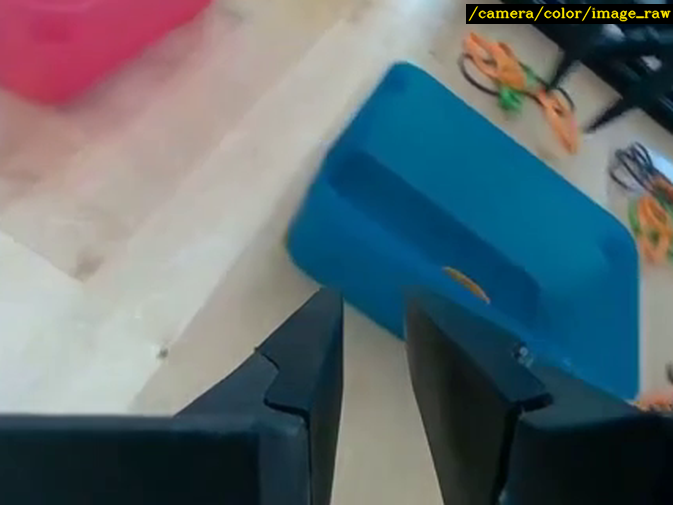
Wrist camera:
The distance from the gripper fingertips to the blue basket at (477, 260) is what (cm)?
24.2 cm
